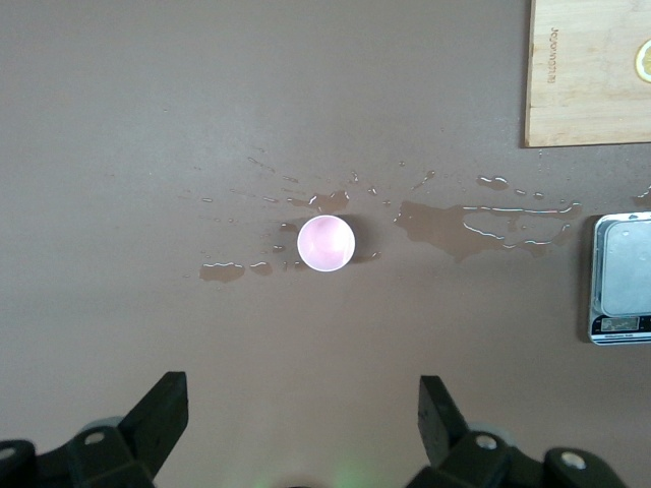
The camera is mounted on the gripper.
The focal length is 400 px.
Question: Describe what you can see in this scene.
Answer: A grey surface has puddles and drops of liquid scattered across it, with a round pink cup standing among them. A wooden board with part of a lemon slice on it is in the top right corner, and a silver device like a kitchen scale is at the right edge. Two black gripper fingers reach in from the bottom.

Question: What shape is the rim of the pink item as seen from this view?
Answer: Its rim looks round, like a circle.

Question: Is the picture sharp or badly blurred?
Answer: Fairly sharp

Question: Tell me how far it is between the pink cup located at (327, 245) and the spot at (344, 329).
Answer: 16.8 cm

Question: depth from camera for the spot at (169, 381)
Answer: 13.9 cm

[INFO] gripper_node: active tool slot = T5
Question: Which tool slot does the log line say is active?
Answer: T5

